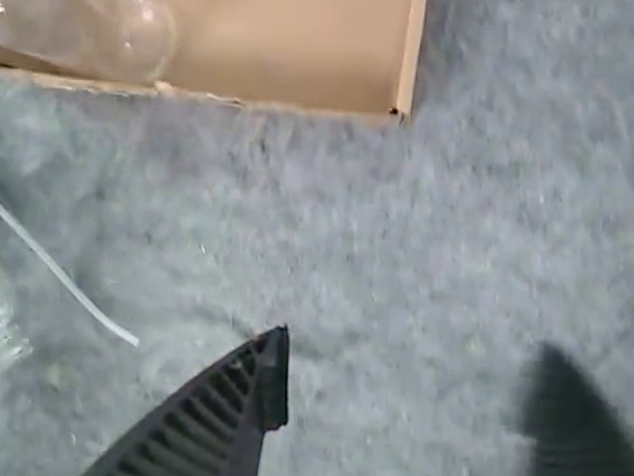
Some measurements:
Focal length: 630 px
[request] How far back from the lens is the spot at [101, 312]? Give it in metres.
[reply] 0.285 metres
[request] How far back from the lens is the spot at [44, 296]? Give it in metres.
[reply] 0.288 metres
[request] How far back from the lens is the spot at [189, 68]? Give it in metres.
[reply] 0.270 metres
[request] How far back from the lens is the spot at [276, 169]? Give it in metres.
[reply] 0.270 metres
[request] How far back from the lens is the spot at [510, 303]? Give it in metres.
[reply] 0.262 metres
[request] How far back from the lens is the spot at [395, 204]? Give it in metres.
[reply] 0.265 metres
